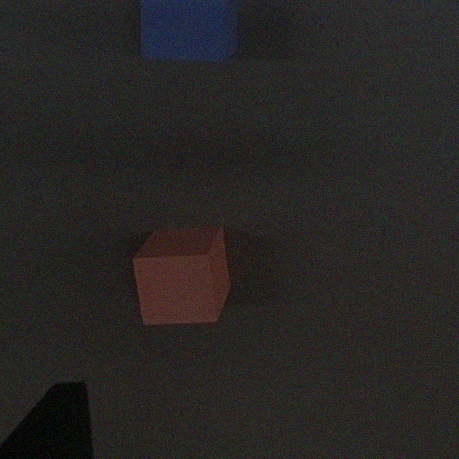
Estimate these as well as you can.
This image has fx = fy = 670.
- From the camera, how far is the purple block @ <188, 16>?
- 46.9 cm
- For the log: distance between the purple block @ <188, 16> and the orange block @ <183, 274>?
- 20.3 cm
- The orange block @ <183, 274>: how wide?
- 7.8 cm
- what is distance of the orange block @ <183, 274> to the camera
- 52.9 cm
